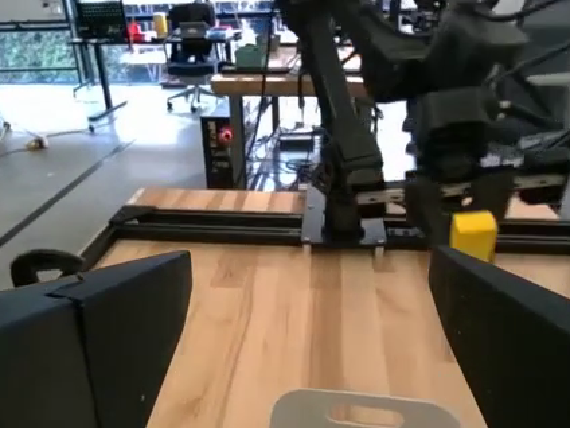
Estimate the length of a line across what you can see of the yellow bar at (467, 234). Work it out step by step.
Actual size ~ 3.2 cm
Edge pixels: (451, 233), (495, 237)
Apparent size = sqrt((495 - 451)**2 + (237 - 233)**2) = 44 px
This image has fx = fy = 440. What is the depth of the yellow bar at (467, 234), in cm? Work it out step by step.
Distance from the camera = focal length * actual size / apparent size = 440 * 3.2 / 44 = 32.0 cm
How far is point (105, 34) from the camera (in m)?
4.01
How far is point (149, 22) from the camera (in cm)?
395.0
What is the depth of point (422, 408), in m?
0.32
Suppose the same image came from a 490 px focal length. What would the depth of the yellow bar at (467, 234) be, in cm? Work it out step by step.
Distance from the camera = focal length * actual size / apparent size = 490 * 3.2 / 44 = 35.6 cm
